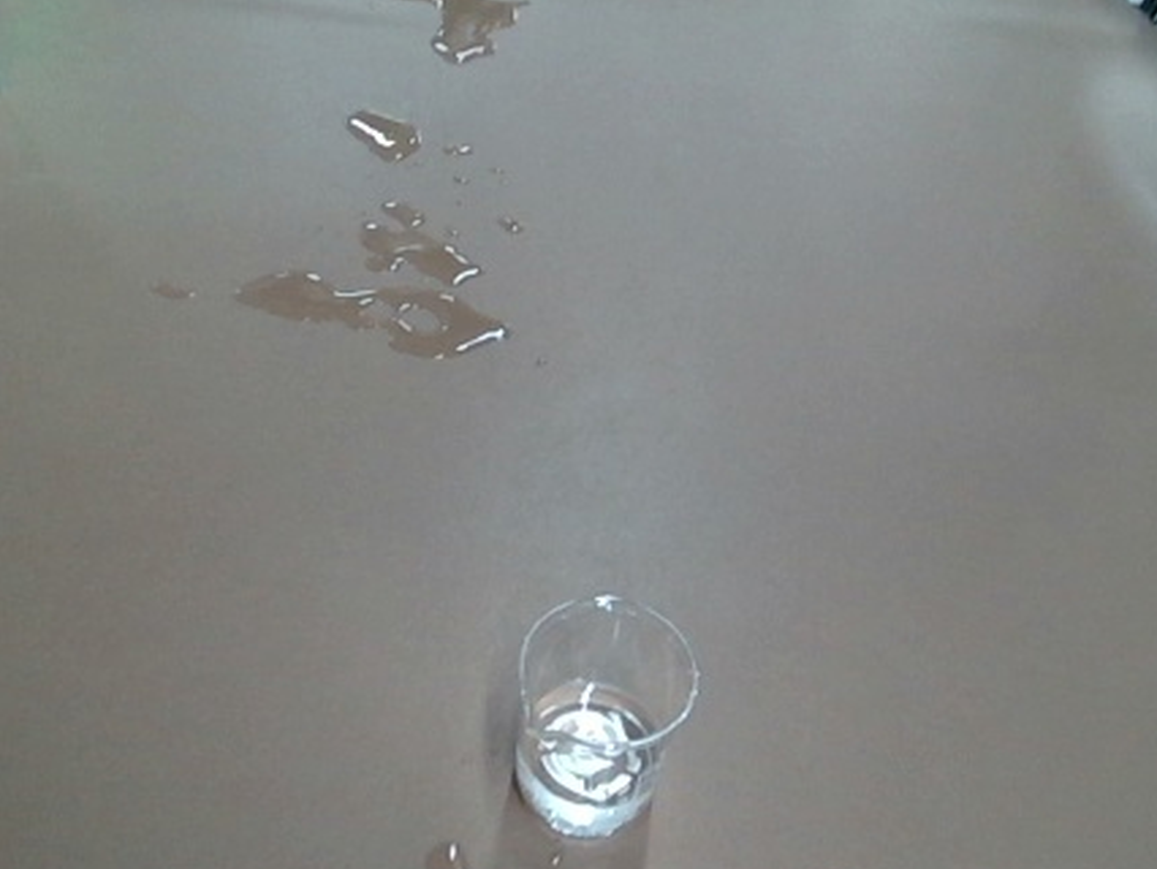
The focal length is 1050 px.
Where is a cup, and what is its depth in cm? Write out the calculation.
Position in the image: (607, 669)
Edges: (523, 713), (686, 718)
Size in the image = √((686 − 523)² + (718 − 713)²) = 163 px
True size ≈ 5.5 cm
Distance = focal length × true size ÷ size in the image = 1050 × 5.5 ÷ 163 = 35.4 cm
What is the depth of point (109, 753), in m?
0.33
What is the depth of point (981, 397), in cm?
48.7
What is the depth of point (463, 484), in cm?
42.1
